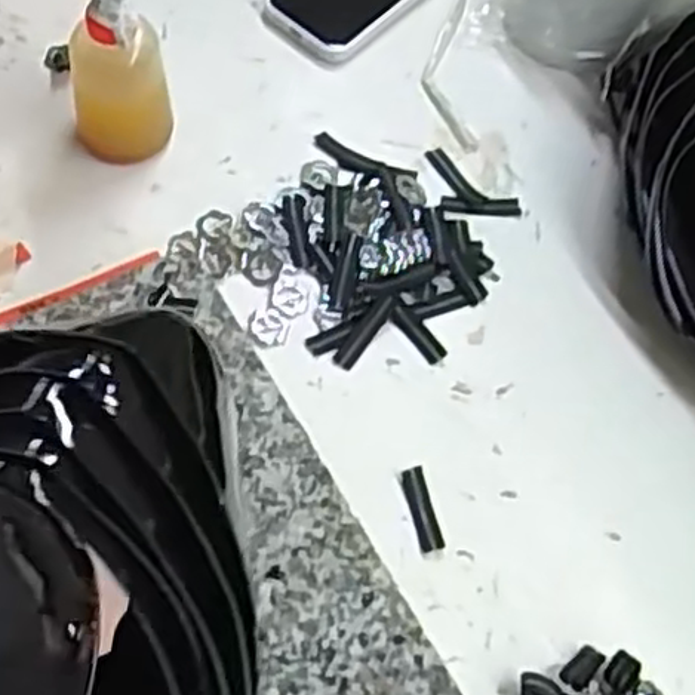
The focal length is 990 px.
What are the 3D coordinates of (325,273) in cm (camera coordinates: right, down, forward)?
(-1.5, -4.9, 64.9)

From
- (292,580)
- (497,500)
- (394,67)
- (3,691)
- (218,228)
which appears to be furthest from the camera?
(394,67)

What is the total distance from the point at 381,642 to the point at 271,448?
122mm

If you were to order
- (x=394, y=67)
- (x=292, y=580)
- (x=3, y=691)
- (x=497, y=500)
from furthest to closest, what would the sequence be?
(x=394, y=67), (x=497, y=500), (x=292, y=580), (x=3, y=691)

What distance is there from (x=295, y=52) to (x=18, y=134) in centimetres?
21.5

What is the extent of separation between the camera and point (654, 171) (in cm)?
63.0

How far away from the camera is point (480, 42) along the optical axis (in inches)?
30.06

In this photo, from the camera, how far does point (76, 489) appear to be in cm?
25.1

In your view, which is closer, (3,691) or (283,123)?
(3,691)

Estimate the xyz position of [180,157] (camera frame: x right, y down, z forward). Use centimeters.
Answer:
(-11.6, -13.2, 67.8)

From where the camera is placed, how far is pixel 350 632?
20.61 inches

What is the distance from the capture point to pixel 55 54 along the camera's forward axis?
2.341 ft

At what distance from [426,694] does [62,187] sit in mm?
396

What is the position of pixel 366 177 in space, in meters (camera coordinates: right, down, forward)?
(0.013, -0.117, 0.681)

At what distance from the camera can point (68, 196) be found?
2.161 feet

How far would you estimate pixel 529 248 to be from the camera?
68.3 cm

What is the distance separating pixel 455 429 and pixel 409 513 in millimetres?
63

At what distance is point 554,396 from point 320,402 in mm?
145

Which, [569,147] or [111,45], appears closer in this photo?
[111,45]

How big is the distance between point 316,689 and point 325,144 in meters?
0.37

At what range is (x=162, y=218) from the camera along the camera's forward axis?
0.65 metres

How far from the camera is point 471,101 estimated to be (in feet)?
2.39

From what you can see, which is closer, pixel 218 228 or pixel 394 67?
pixel 218 228
